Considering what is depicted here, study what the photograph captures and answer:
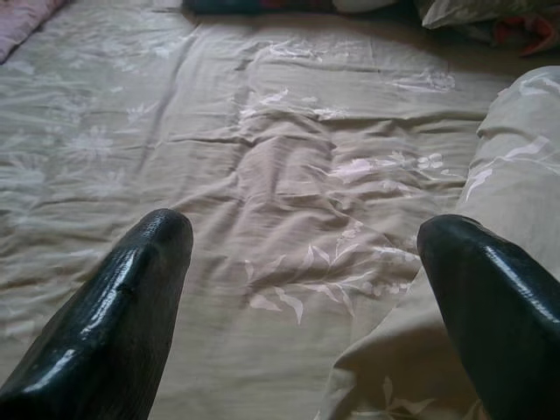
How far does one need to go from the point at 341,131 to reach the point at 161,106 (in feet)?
1.07

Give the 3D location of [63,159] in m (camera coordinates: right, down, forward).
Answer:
(-0.331, -0.079, 0.529)

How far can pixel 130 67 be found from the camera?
721 millimetres

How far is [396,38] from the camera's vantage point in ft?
2.76

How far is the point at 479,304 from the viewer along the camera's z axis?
0.245ft

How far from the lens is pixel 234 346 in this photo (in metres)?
0.36

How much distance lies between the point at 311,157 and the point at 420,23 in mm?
596

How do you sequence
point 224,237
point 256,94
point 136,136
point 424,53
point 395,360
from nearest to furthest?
point 395,360, point 224,237, point 136,136, point 256,94, point 424,53

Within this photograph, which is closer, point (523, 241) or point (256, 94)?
point (523, 241)

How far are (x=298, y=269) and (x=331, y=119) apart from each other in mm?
325

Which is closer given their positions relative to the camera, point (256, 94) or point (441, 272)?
point (441, 272)

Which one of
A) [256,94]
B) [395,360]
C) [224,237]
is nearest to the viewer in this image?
[395,360]

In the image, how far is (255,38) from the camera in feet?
2.68

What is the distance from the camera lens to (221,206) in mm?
480

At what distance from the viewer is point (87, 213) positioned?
1.516 ft

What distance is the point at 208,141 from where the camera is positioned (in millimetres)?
574

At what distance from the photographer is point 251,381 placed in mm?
336

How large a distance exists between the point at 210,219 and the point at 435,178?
0.35m

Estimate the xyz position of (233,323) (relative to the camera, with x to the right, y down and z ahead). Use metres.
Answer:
(-0.052, 0.119, 0.374)

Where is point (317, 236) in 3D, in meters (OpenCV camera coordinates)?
(0.045, 0.032, 0.452)

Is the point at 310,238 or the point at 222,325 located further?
the point at 310,238

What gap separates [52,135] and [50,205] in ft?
0.53

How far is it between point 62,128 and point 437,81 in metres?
0.72
